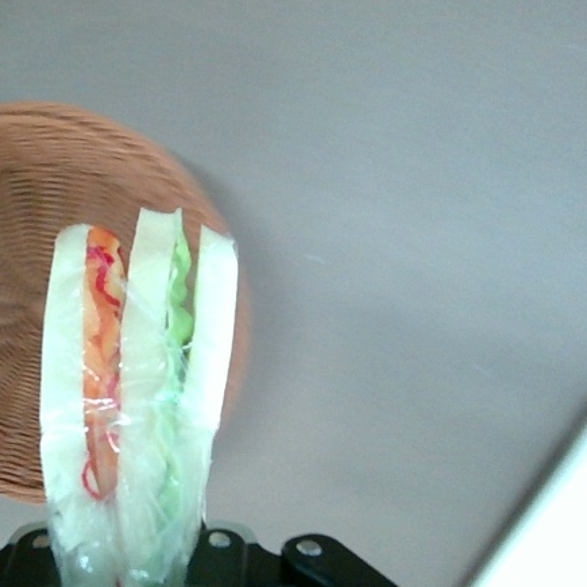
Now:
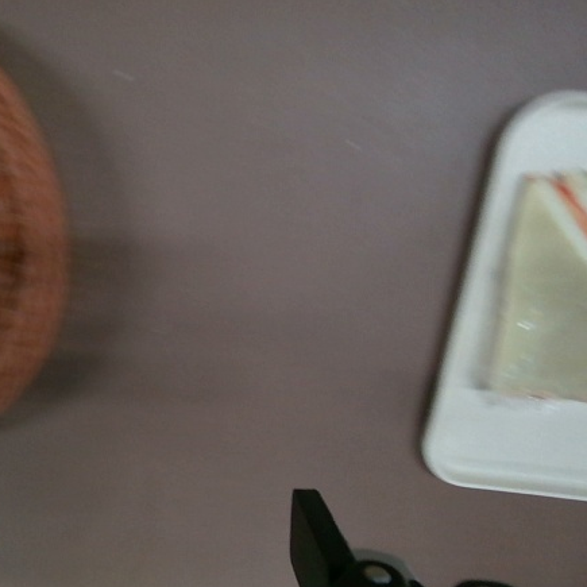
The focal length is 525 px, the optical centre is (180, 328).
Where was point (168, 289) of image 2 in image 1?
[290, 428]
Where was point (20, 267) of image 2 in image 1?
hidden
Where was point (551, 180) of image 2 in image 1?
out of view
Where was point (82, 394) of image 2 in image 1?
hidden
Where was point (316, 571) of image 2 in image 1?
on the gripper
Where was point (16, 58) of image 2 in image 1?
[232, 217]
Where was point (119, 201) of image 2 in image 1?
[275, 350]
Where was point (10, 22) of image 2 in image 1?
[237, 188]
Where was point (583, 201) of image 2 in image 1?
out of view
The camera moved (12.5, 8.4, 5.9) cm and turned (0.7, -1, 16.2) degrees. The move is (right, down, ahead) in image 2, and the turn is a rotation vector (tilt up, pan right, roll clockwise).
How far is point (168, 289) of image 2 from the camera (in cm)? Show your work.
Same point in image 1: (290, 428)
Lens distortion: small
Without the rotation = (290, 428) rotated by (-0.7, 1, -16.2) degrees = (324, 399)
Shift in x = 324 - 168 = 156 px
Pixels from centre = 324 - 180 = 144 px
Depth = (focal length * move right - pixels from centre * move ahead) / shift = (525 * 12.5 - 144 * 5.9) / 156 = (6562.5 - 849.6) / 156 = 5712.9 / 156 = 36.6 cm
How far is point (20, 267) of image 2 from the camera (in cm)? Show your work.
Same point in image 1: hidden, so can't triangulate
Depth by eye: about 35.3 cm
